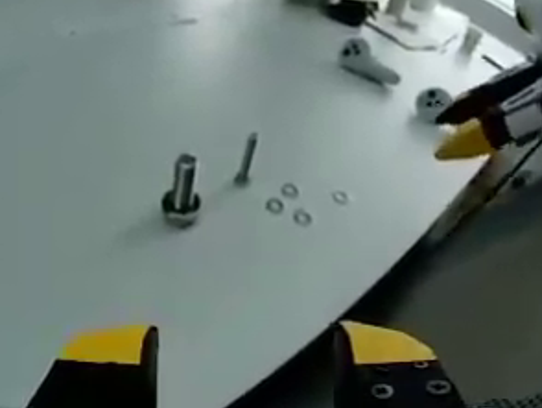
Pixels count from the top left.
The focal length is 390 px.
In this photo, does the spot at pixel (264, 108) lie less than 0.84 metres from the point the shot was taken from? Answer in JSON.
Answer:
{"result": true}
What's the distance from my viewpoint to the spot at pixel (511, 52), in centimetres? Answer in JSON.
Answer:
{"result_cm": 147.1}
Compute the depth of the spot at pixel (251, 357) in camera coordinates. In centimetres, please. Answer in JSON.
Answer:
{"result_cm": 28.4}
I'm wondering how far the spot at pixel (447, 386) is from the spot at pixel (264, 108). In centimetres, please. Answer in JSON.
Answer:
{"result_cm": 49.0}
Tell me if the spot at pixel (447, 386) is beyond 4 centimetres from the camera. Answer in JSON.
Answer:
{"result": true}
